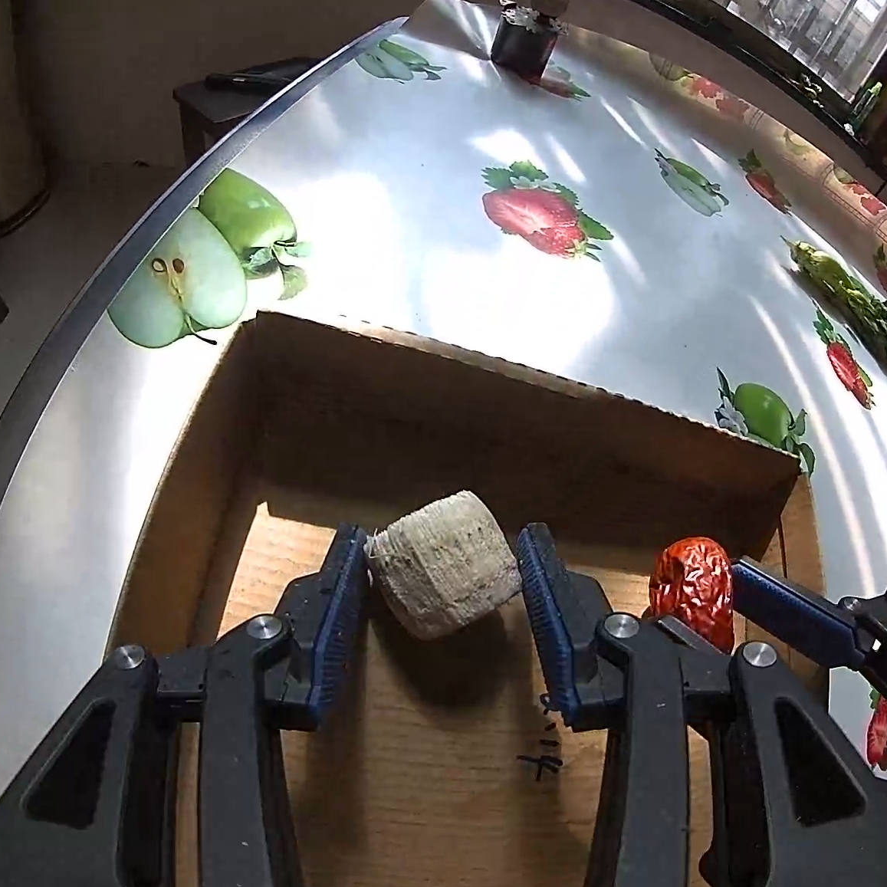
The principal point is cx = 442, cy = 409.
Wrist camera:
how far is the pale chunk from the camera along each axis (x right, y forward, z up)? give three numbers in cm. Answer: -0.1, 10.4, -3.8
